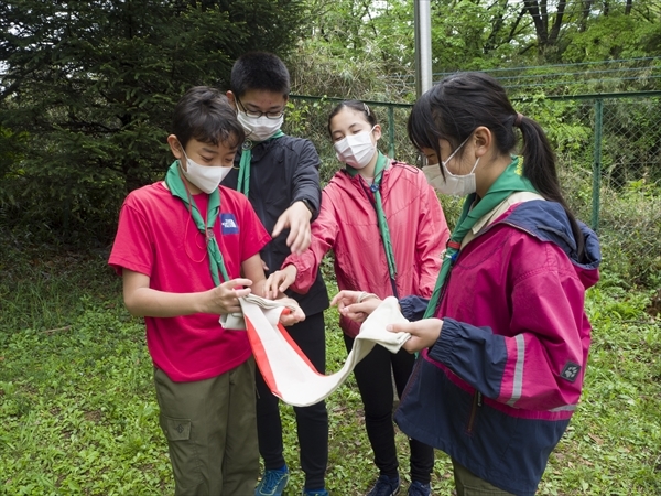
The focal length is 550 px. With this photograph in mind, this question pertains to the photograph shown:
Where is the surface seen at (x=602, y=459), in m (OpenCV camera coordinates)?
(1.59, 1.23, 3.23)

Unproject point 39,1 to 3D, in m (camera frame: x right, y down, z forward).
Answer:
(-2.51, -2.12, 4.77)

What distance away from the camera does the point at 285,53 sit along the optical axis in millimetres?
6125

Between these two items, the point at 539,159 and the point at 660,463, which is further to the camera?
the point at 660,463

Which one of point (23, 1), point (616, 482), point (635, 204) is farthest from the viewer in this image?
point (635, 204)

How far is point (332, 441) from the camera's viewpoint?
346 centimetres

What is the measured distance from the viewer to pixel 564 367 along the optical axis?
1.31 m

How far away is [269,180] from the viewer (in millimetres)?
2500

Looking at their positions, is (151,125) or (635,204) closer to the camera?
(151,125)

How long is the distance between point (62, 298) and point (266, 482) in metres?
3.65

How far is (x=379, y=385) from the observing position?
8.54ft

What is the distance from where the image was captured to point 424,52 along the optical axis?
13.9 ft

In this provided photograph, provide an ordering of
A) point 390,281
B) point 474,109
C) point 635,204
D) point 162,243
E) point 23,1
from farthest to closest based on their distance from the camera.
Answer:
point 635,204, point 23,1, point 390,281, point 162,243, point 474,109

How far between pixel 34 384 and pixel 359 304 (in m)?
3.34

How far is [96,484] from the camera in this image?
3.02 meters

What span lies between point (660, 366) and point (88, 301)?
5049 millimetres

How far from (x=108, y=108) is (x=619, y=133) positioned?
22.0 ft

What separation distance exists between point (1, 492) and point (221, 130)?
7.82ft

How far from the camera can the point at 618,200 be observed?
21.1ft

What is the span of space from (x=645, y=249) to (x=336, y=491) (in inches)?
186

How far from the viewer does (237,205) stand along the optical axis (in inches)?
86.6

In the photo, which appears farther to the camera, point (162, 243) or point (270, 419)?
point (270, 419)

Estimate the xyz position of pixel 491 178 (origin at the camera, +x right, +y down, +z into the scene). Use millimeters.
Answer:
(458, -199, 1569)
